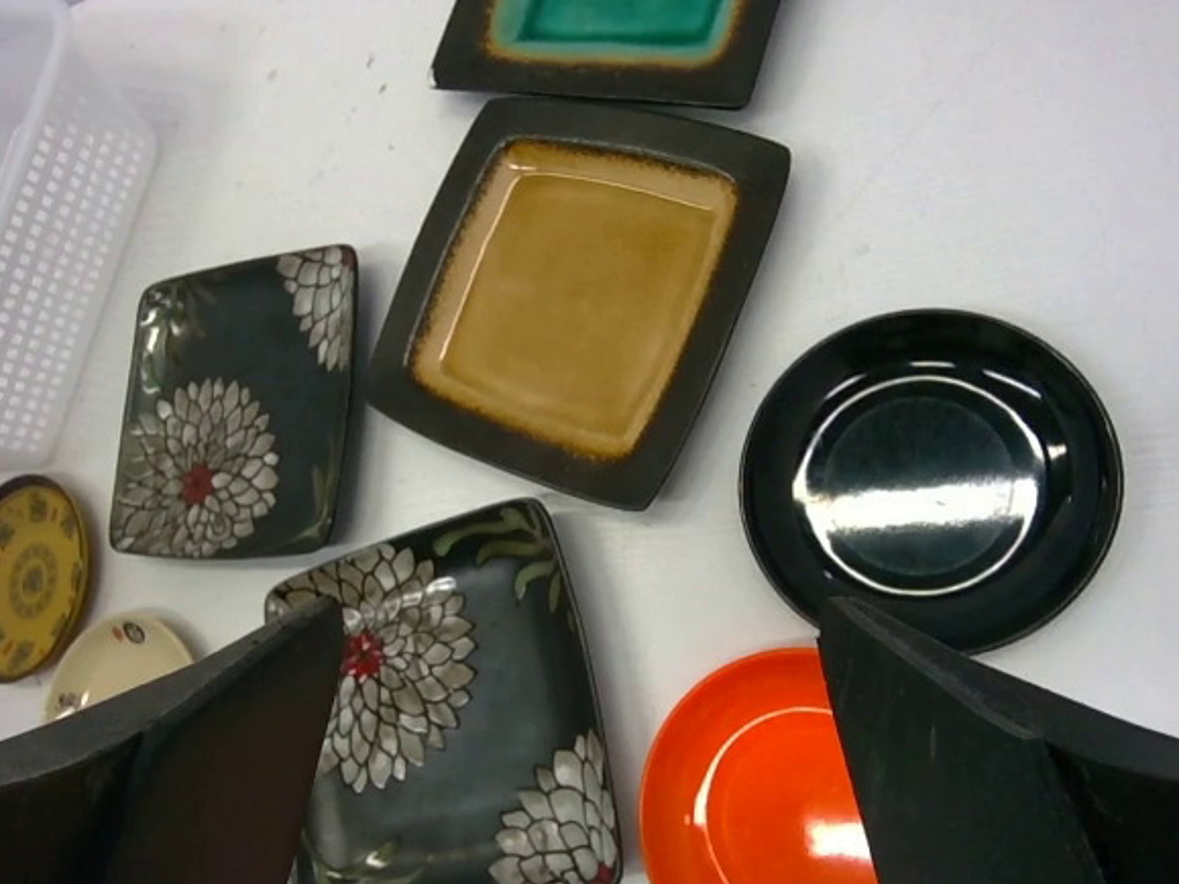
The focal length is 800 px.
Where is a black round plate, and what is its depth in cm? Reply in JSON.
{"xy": [931, 477], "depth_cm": 34.0}
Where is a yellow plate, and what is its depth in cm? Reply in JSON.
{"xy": [21, 565], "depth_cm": 58.7}
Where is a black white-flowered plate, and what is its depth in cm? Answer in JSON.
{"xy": [461, 805], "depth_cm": 40.3}
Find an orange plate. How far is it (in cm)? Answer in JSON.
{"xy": [750, 823], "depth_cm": 34.8}
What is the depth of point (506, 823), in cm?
38.8
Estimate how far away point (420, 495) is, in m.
0.456
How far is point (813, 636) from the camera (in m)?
0.356
